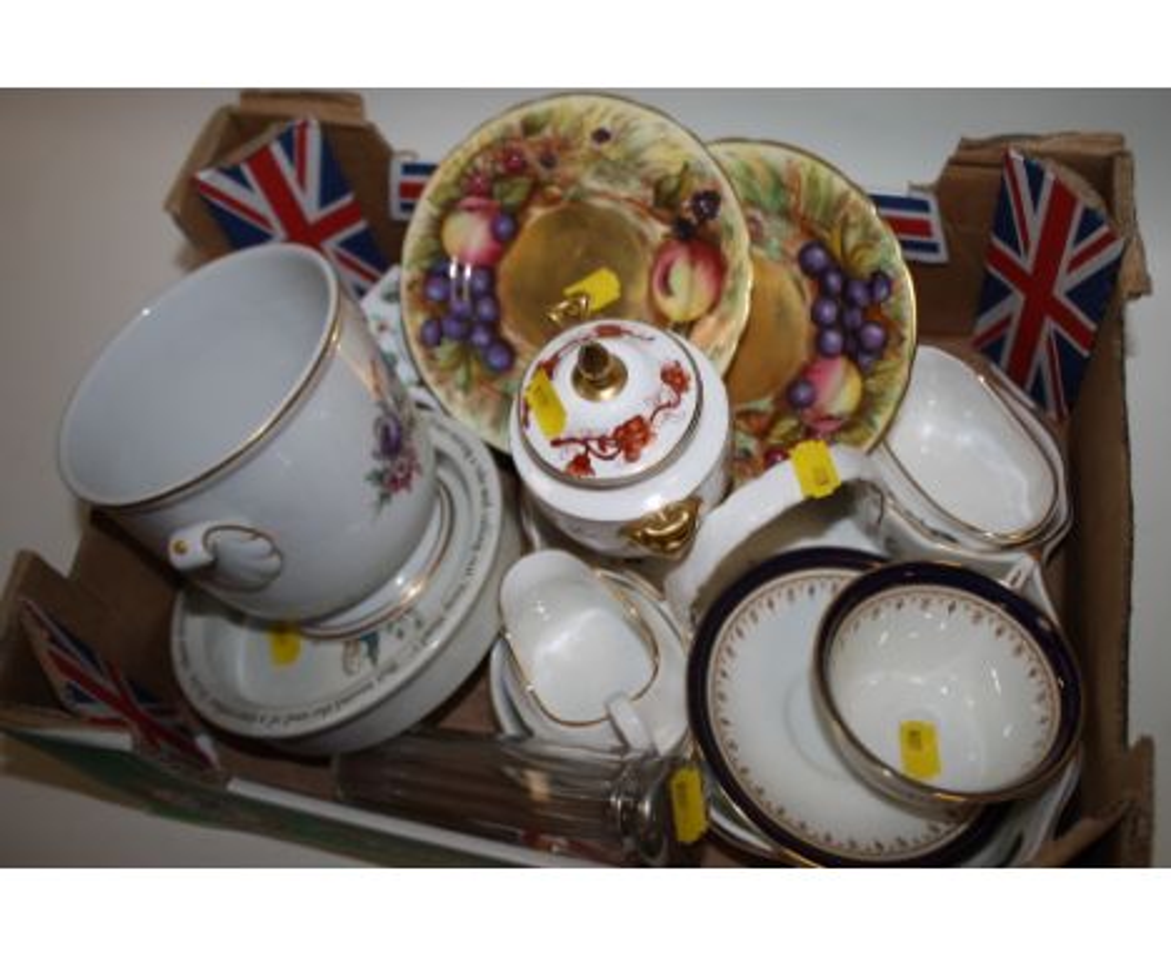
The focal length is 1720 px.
### Looking at this photo, is the urn lid or the decorative fruit plate at (561, 239) farther from where the picture was taken?
I think the decorative fruit plate.

### What's the end-to-end length of the porcelain bowl at (374, 659)? Use mm.
around 157 millimeters

### What's the camera depth reading for the saucer at (989, 854)? Use mm.
Looks like 697 millimeters.

### Quick check: width of the urn lid? Use mm.
About 76 millimeters, judging by the image.

### how far is the porcelain bowl at (374, 659) from the decorative fruit plate at (561, 239) in real life
Use mm.
Roughly 221 millimeters in a straight line.

